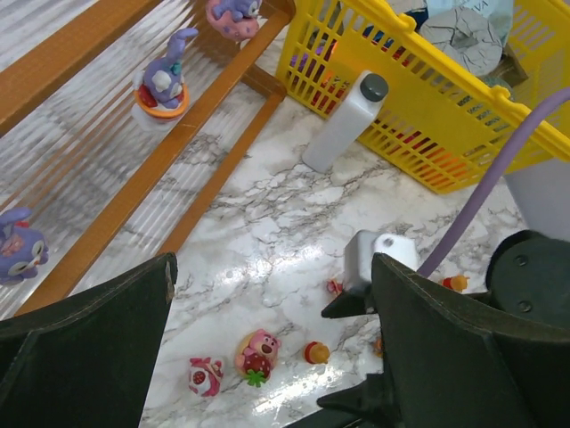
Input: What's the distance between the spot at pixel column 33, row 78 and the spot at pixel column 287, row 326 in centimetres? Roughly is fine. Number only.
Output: 40
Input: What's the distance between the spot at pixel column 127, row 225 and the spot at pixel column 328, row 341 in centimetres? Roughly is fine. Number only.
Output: 32
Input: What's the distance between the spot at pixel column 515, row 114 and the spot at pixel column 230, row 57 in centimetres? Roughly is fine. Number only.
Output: 36
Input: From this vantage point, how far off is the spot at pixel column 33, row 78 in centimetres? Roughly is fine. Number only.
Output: 18
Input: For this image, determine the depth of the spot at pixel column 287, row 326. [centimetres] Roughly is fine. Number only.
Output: 48
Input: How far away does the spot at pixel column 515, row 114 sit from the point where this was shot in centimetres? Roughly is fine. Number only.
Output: 43
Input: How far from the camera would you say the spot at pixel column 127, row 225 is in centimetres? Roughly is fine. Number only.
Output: 45
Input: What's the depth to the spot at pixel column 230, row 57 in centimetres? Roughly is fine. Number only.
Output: 41
